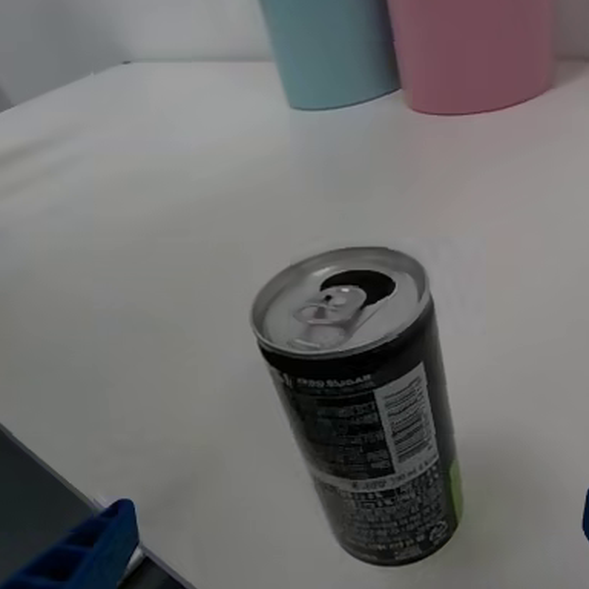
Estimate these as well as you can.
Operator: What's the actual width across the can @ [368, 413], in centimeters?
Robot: Approx. 4.9 centimetres.
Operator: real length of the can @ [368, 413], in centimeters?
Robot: Approx. 11.2 centimetres.
